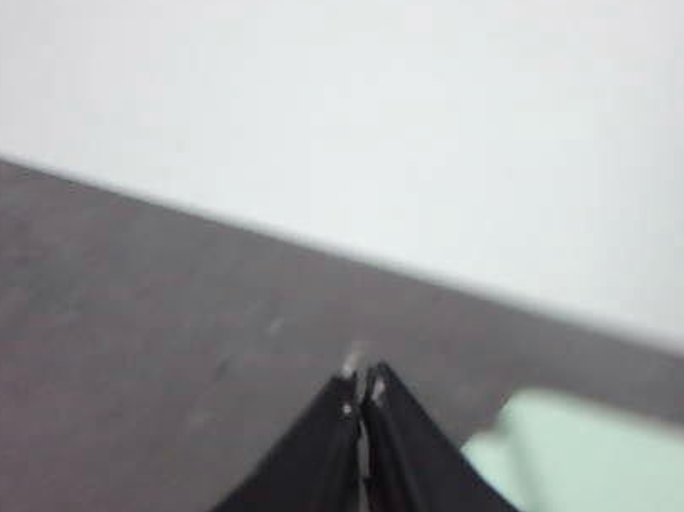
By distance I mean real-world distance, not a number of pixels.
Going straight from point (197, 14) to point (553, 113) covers 342 mm.
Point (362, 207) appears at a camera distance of 745 mm.
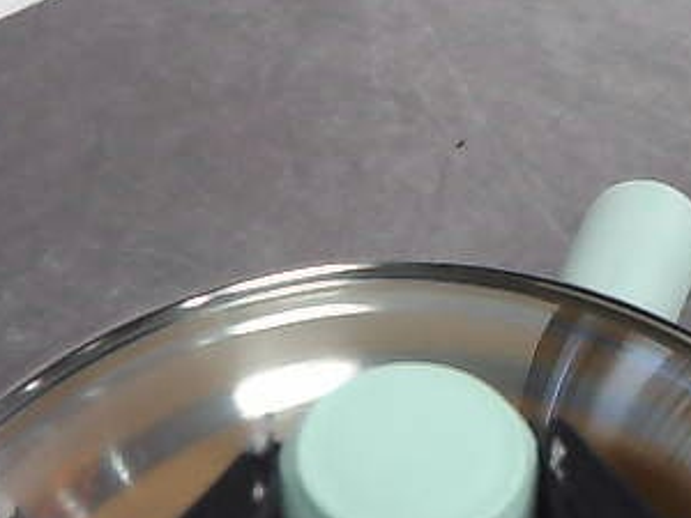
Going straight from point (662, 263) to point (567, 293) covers 75 mm.
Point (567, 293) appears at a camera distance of 185 mm.
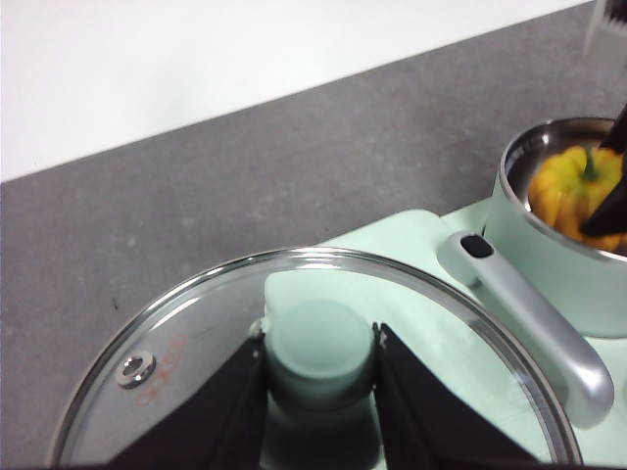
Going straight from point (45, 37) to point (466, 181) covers 518 mm.
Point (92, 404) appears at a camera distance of 144 mm.
